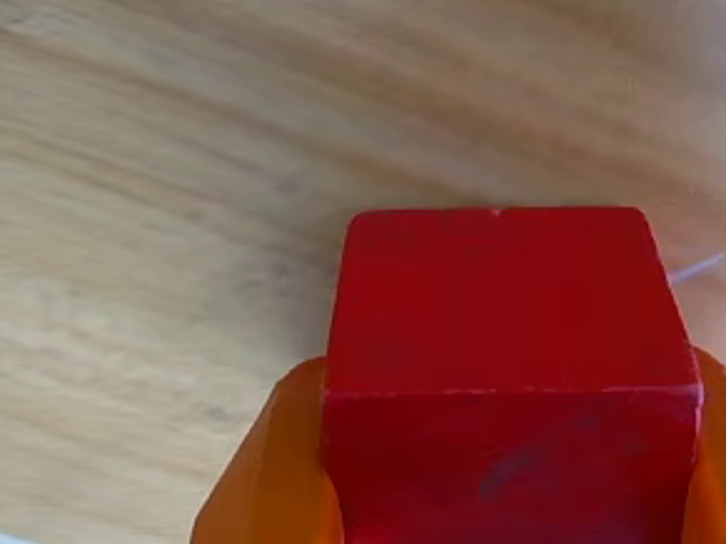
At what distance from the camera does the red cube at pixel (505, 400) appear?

10.0 centimetres.

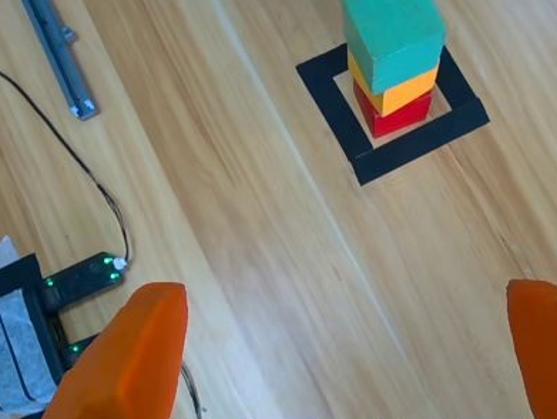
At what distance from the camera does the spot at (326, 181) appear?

39.6 centimetres.

